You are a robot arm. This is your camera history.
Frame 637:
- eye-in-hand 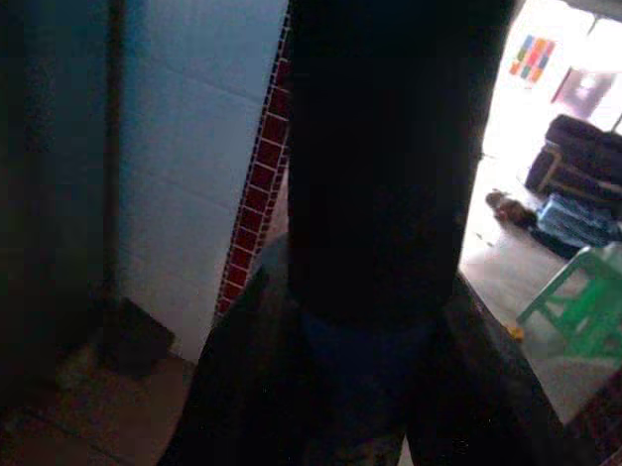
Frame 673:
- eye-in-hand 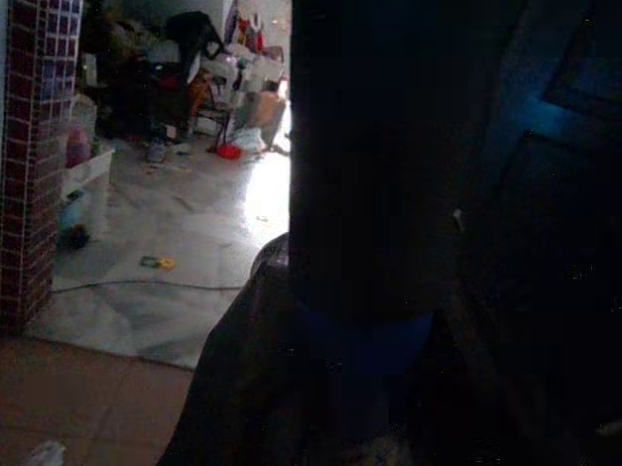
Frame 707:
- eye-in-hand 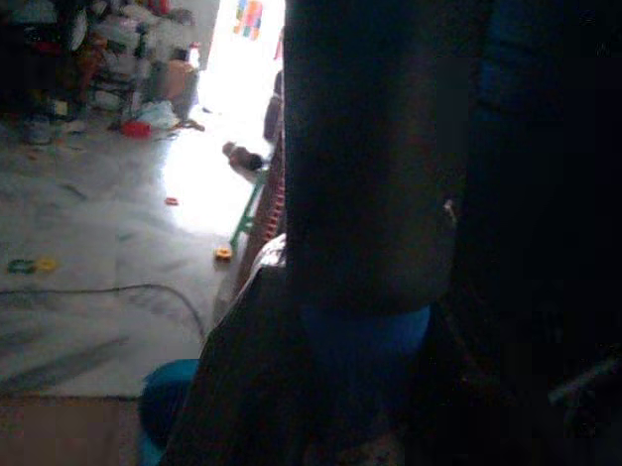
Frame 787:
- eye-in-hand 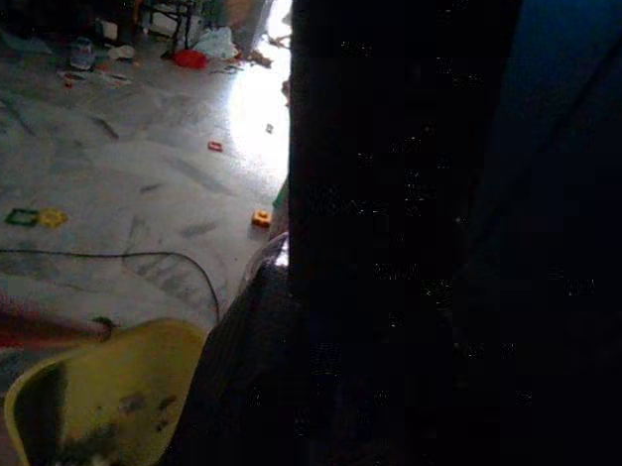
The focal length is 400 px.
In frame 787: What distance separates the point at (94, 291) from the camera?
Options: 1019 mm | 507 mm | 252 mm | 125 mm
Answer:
1019 mm
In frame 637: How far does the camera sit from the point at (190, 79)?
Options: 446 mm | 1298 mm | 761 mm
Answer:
761 mm
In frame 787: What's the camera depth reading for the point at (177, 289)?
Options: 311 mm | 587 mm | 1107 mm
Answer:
1107 mm
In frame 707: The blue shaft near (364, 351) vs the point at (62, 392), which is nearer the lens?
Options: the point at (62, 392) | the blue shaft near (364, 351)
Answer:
the blue shaft near (364, 351)
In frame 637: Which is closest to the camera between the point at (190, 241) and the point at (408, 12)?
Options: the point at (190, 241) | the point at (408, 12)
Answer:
the point at (408, 12)
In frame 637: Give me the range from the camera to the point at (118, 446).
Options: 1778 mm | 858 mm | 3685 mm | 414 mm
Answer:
858 mm
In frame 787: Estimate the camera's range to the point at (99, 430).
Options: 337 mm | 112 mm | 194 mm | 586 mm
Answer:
586 mm
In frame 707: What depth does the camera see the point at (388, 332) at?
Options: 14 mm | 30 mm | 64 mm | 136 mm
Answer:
64 mm
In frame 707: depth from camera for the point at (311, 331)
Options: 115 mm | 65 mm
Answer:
65 mm
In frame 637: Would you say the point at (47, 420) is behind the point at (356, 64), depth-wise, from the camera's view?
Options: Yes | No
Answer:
Yes
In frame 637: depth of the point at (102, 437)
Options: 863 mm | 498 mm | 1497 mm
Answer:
863 mm
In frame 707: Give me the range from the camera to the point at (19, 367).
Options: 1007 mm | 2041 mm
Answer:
1007 mm
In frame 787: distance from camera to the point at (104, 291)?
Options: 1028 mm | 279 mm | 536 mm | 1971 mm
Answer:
1028 mm
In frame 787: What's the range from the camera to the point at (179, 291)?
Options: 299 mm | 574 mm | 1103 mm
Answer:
1103 mm
